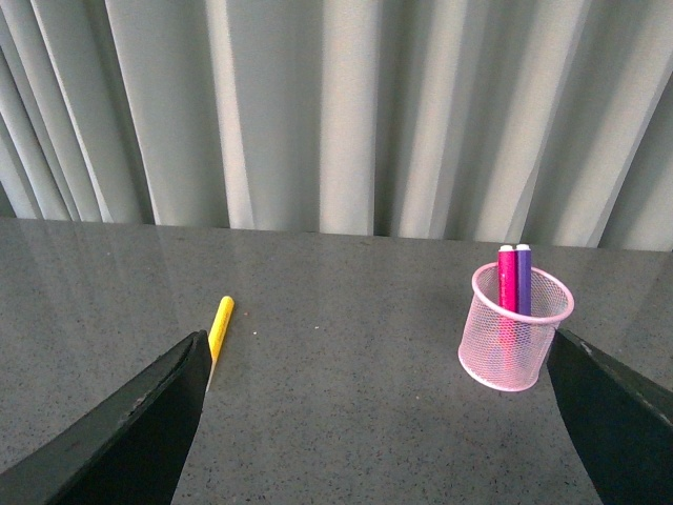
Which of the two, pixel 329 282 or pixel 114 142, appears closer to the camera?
pixel 329 282

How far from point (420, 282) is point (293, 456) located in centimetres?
29.9

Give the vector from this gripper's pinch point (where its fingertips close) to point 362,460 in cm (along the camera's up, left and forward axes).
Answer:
(-14.2, -1.2, 23.7)

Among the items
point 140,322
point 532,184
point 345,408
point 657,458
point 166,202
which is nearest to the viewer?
point 657,458

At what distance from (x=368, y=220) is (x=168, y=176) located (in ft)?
1.023

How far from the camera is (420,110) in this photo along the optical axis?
57.5 centimetres

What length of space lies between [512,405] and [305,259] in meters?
0.331

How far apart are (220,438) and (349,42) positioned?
1.520 feet

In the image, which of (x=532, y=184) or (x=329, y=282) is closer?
(x=329, y=282)

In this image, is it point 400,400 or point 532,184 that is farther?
point 532,184

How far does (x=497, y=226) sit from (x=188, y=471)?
543 mm

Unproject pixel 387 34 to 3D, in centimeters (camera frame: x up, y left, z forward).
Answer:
(28.9, -6.6, 53.7)

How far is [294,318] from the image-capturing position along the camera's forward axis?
1.612ft

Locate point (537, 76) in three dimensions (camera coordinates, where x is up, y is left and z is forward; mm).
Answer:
(232, -256, 530)

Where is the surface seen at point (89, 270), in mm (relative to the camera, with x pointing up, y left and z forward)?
(-16, 336, 567)

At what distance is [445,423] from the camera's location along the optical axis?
0.371 m

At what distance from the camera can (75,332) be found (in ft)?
1.507

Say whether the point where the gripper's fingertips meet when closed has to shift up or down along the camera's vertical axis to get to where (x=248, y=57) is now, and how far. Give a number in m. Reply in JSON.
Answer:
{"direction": "up", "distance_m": 0.275}

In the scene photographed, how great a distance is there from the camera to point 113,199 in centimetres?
65.5

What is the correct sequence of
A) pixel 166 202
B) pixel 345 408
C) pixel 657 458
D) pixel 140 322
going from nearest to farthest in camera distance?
pixel 657 458 < pixel 345 408 < pixel 140 322 < pixel 166 202

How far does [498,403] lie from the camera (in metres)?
0.392

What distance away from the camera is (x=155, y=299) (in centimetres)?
51.4

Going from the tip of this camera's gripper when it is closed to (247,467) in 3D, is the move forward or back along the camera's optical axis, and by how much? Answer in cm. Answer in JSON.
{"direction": "forward", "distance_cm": 22.8}

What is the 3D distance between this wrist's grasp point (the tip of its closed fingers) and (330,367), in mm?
336

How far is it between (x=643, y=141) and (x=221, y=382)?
25.85 inches

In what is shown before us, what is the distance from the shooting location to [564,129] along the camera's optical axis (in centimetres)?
61.3

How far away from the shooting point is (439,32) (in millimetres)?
514
